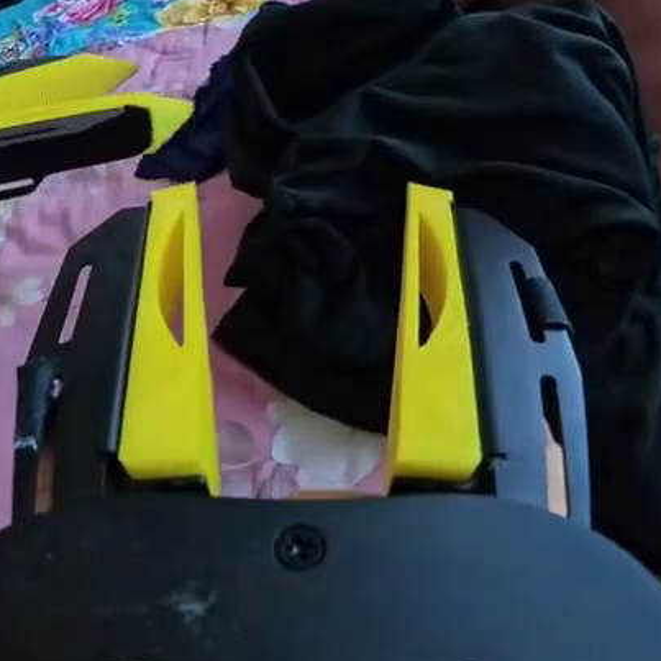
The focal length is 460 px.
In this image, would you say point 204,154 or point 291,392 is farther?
point 204,154

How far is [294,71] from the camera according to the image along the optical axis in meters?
0.272

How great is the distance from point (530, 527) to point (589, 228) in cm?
23.6

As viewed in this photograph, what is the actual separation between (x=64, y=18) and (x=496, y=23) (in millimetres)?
1270

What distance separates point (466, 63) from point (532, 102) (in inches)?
1.90

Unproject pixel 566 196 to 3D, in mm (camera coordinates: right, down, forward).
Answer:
(135, -68, 236)

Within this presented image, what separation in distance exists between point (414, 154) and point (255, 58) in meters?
0.130

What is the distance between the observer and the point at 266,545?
0.054 m

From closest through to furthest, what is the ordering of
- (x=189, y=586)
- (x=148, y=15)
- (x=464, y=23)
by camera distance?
(x=189, y=586) → (x=464, y=23) → (x=148, y=15)

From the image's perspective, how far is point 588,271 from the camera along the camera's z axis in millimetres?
262

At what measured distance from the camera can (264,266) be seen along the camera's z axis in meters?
0.335

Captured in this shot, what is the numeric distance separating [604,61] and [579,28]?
0.029 meters

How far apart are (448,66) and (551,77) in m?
0.065

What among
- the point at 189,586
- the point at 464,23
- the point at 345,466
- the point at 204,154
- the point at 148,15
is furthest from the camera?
the point at 148,15

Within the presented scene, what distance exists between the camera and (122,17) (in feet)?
2.865

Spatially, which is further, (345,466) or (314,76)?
(345,466)

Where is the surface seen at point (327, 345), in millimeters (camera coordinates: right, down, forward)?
(-2, 10, 308)

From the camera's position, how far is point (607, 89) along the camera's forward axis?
235 mm

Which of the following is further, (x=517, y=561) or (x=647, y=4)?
(x=647, y=4)

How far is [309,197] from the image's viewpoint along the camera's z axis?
246 mm

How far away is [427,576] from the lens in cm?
5.3

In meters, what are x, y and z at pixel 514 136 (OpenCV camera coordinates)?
(0.109, -0.106, 0.239)

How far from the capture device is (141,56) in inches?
28.60
